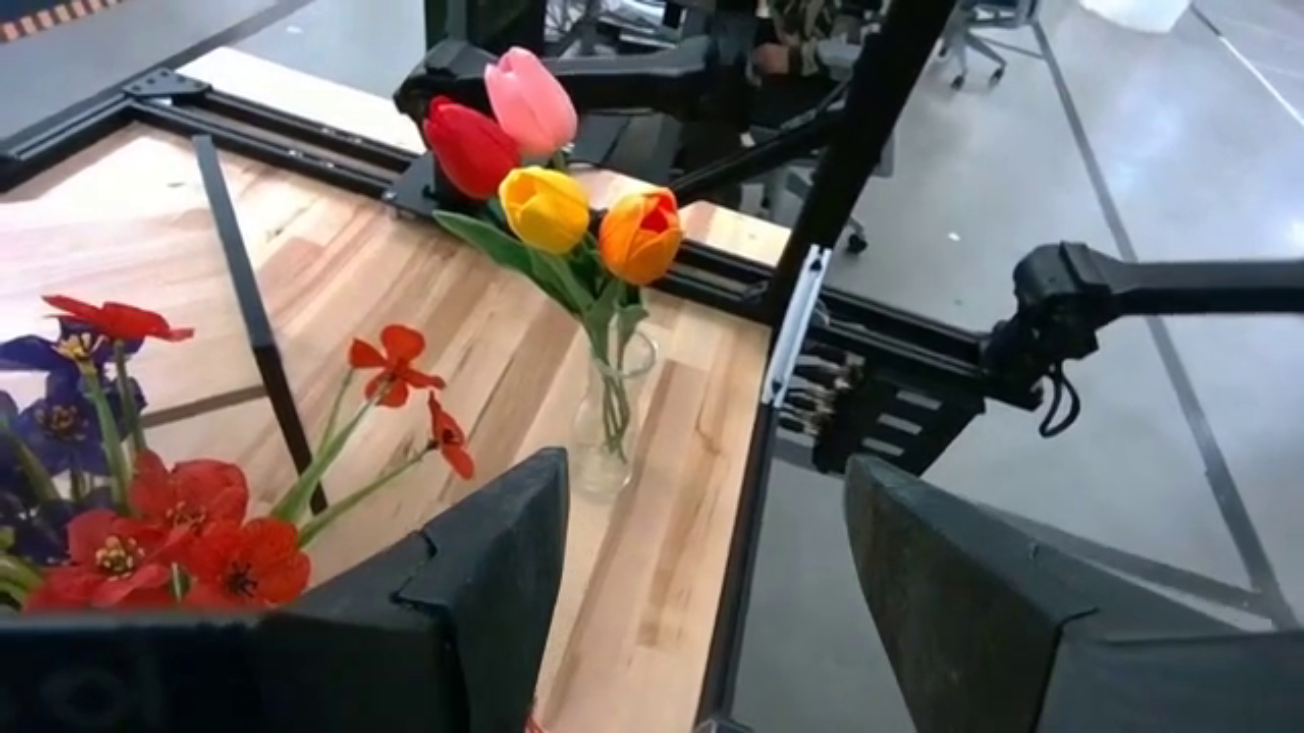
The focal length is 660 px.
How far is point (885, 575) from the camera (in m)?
0.09
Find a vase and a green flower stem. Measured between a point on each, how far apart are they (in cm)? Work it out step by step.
Vase: at (622, 357), depth ~ 40.4 cm
Green flower stem: at (119, 347), depth ~ 20.1 cm
Gap across the image ~ 14.5 cm
Depth gap = 40.4 - 20.1 = 20.3 cm
Distance = sqrt(gap across the image**2 + depth gap**2) = sqrt(14.5**2 + 20.3**2) = 24.9 cm
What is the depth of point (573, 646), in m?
0.44
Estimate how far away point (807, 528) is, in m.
1.60
